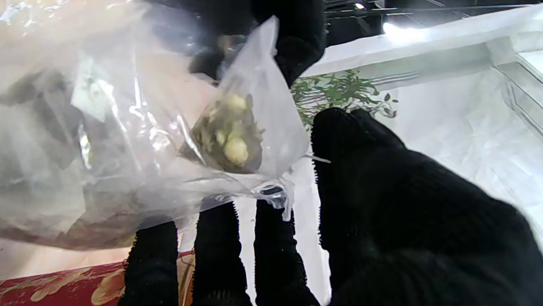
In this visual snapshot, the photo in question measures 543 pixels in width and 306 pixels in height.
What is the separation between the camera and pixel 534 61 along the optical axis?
0.73 metres

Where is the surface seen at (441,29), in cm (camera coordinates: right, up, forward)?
(50.5, 36.5, 88.5)

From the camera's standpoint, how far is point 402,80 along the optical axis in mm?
789

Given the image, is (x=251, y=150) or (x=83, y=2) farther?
(x=83, y=2)

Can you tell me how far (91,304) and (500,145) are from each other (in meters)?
0.69

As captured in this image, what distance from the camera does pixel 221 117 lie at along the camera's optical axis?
100mm

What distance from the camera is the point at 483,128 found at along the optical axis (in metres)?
0.61

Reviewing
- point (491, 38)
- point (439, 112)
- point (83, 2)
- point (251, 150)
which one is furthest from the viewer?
point (491, 38)

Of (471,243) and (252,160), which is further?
(252,160)

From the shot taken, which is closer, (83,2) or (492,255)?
(492,255)

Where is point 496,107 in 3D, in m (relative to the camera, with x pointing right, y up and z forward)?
(0.497, 0.101, 0.651)

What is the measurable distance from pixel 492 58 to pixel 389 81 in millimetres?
276

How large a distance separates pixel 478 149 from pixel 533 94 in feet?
0.74

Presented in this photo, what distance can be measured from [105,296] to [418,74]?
2.778 ft

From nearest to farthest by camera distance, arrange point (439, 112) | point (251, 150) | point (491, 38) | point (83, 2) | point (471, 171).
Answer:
point (251, 150)
point (83, 2)
point (471, 171)
point (439, 112)
point (491, 38)

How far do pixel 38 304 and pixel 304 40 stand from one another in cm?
21.0

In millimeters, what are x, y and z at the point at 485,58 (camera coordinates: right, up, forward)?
(573, 253, 790)

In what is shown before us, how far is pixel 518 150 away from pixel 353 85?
1.306 ft

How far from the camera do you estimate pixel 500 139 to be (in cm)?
58.6

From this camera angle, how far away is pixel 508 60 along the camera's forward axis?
762mm

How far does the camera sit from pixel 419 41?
0.86 metres

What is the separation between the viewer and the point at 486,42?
0.84 metres

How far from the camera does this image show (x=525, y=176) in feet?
1.68
